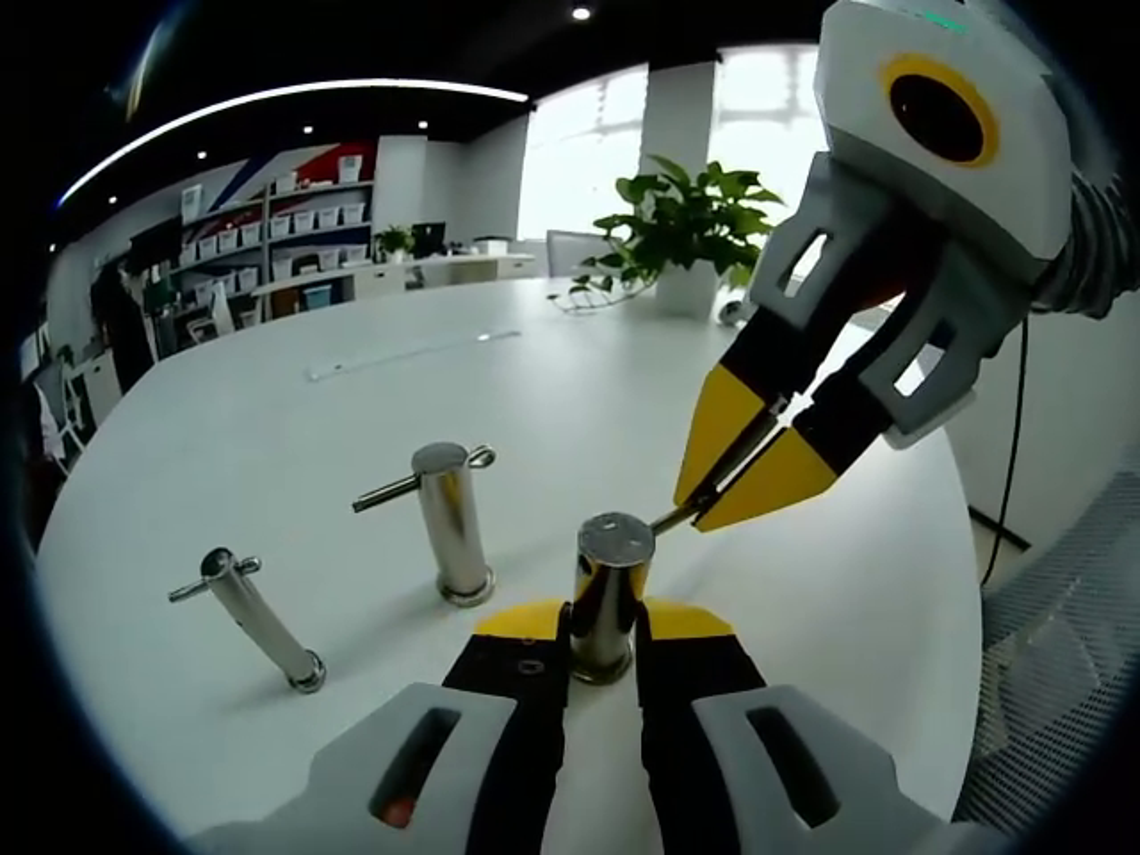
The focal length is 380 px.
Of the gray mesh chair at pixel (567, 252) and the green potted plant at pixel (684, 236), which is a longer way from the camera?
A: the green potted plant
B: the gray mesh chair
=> B
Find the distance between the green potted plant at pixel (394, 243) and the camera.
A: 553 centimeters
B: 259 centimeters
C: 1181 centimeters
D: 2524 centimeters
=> B
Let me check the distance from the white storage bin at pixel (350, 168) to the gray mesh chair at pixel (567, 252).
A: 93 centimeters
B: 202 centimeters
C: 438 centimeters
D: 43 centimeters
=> C
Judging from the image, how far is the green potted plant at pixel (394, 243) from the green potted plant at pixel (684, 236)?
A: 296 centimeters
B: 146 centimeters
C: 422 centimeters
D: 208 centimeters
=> A
